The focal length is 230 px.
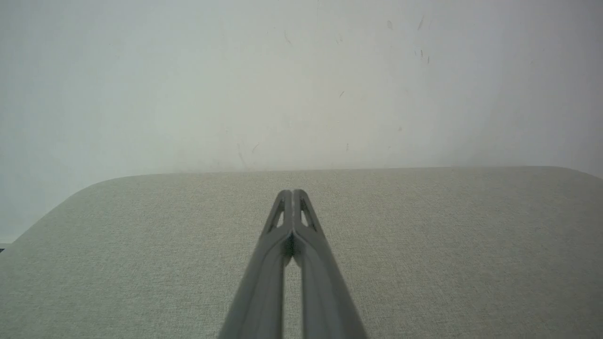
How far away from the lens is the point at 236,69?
47.9cm

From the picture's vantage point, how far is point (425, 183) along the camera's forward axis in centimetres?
39.3

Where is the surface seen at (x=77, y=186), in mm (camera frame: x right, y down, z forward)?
(-590, 59, 599)

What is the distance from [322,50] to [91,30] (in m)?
0.453

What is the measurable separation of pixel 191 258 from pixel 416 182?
0.356 metres

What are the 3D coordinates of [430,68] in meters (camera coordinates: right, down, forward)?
(0.283, -0.208, 0.495)

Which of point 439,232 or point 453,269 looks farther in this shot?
point 439,232

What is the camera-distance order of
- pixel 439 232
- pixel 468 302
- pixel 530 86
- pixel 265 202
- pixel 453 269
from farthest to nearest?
pixel 530 86 > pixel 265 202 > pixel 439 232 > pixel 453 269 > pixel 468 302

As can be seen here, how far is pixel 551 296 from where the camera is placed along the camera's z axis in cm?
20.6

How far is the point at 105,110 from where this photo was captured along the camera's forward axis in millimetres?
506

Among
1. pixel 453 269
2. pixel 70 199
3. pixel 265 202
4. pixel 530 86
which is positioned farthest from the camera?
pixel 530 86

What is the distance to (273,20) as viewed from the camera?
440 millimetres

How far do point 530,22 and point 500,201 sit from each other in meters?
0.412

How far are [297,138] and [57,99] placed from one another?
0.537m

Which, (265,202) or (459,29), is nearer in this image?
(265,202)

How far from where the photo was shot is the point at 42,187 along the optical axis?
0.595 m

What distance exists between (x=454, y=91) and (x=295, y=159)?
405 mm

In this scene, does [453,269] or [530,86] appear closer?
[453,269]

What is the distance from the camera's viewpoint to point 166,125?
531 mm

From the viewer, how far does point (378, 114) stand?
543mm

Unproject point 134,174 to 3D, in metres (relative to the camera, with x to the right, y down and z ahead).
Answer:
(-0.424, 0.026, 0.589)

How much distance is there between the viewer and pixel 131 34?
436 millimetres

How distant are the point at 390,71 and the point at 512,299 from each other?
1.430 ft
